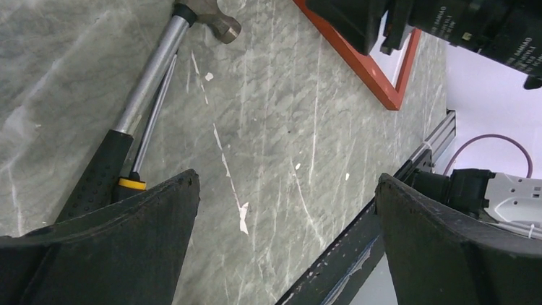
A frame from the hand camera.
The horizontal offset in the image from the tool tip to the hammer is 6.7 centimetres to the left.
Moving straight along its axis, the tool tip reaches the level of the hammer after 12.5 centimetres.
